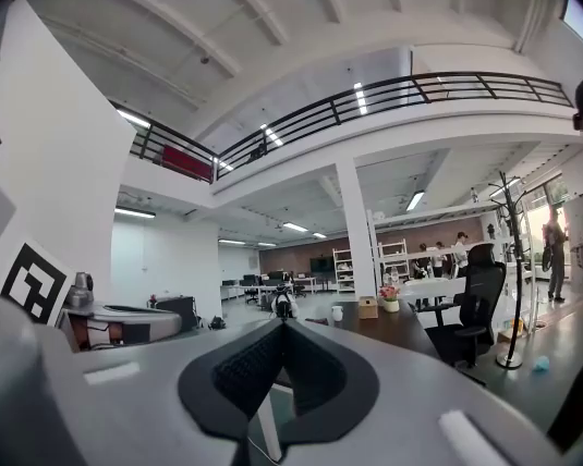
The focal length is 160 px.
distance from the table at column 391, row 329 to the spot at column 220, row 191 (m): 2.93
